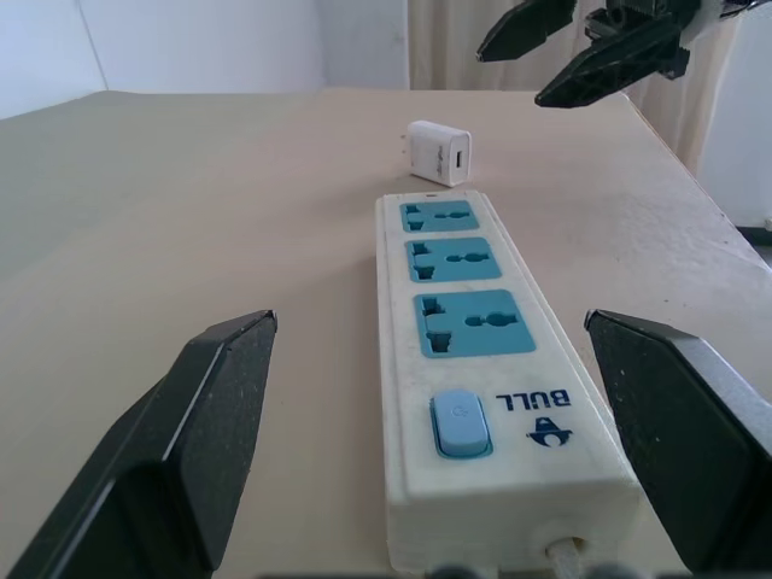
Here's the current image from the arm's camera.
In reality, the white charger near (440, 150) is 4.4 cm wide.
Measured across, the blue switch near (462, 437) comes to 1.2 cm.
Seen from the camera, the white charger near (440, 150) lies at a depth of 33.3 cm.
